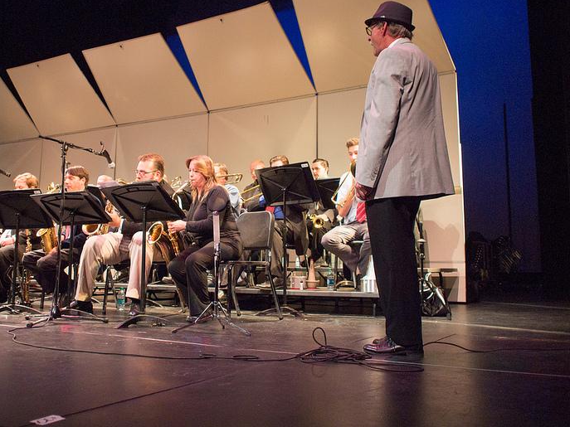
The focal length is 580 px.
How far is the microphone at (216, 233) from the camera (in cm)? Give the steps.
Opposite edges: (216, 211), (217, 250)
Real size across the line of sight ≈ 30.6 cm
Size in the image = √((217 − 216)² + (250 − 211)²) = 39 px
Depth = focal length × real size / size in the image = 580 × 30.6 / 39 = 455.1 cm
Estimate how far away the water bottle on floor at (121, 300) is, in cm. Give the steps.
Opposite edges: (120, 287), (121, 311)
Real size across the line of sight ≈ 28.8 cm
Size in the image = √((121 − 120)² + (311 − 287)²) = 24 px
Depth = focal length × real size / size in the image = 580 × 28.8 / 24 = 696.0 cm
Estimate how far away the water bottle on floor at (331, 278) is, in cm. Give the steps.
Opposite edges: (332, 268), (330, 289)
Real size across the line of sight ≈ 24.1 cm
Size in the image = √((332 − 330)² + (289 − 268)²) = 21 px
Depth = focal length × real size / size in the image = 580 × 24.1 / 21 = 665.6 cm
